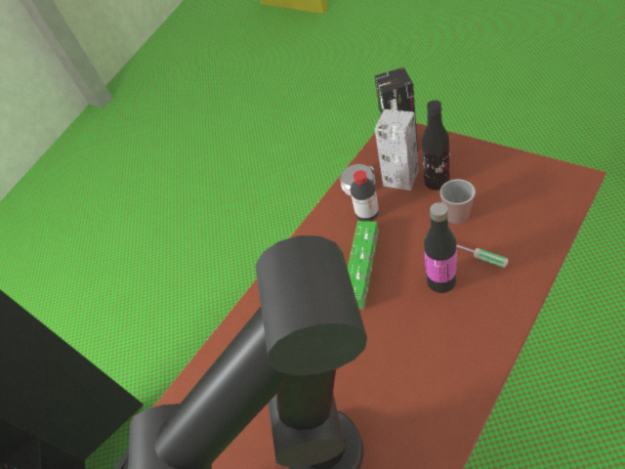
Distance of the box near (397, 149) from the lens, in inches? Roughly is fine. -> 46 inches.
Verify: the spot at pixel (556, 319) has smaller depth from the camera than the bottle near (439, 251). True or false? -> False.
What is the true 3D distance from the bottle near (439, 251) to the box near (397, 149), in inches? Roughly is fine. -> 12 inches.
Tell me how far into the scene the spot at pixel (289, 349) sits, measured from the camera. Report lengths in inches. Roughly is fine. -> 20 inches.
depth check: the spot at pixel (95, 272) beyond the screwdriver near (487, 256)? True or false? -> True.
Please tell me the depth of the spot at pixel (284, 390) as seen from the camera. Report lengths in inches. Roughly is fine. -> 26 inches.
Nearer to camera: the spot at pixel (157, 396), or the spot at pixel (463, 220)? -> The spot at pixel (463, 220).
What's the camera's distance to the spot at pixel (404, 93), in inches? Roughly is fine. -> 47 inches.
